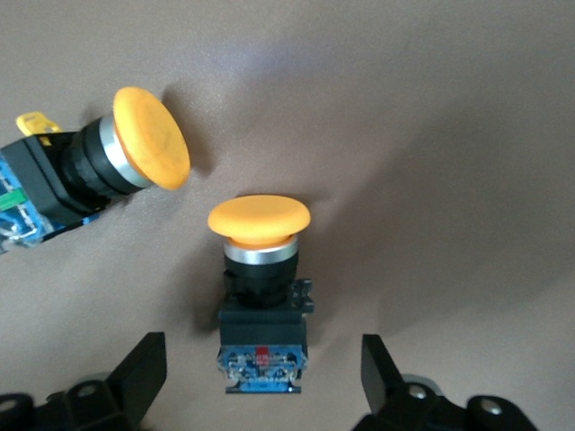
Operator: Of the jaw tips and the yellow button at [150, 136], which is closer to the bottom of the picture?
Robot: The jaw tips
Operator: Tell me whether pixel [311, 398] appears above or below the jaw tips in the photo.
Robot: Below
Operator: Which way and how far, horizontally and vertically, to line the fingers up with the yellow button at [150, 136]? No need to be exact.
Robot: Left by 0.04 m, up by 0.09 m
